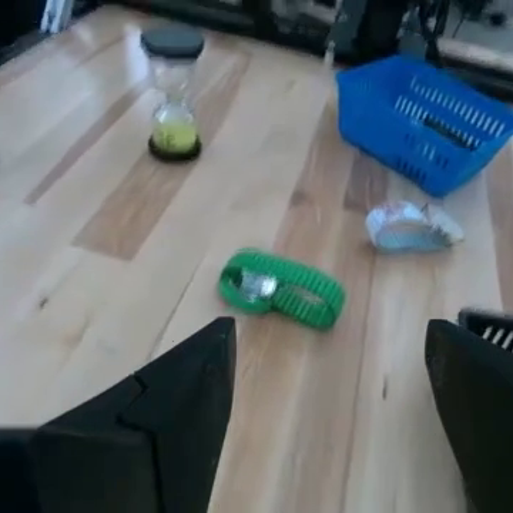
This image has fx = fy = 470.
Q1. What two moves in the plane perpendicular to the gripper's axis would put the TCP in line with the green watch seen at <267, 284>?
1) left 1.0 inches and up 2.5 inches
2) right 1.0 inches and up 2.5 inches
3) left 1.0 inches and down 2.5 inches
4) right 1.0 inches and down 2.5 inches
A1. 3

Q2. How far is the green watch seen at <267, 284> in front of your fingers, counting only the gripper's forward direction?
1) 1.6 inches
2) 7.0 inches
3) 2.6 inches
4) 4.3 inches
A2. 2

